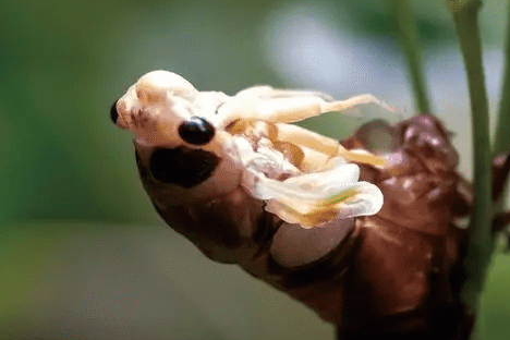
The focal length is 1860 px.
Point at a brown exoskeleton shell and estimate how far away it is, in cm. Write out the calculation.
Position in the image: (365, 266)
Edge pixels: (136, 148), (466, 335)
Size in the image = √((466 − 136)² + (335 − 148)²) = 379 px
Real size ≈ 3.0 cm
Distance from the camera = focal length × real size / size in the image = 1860 × 3.0 / 379 = 14.7 cm
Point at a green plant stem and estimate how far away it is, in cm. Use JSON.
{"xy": [480, 132], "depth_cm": 13.2}
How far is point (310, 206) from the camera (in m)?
0.14
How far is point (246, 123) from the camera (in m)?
0.14
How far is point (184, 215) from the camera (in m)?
0.14
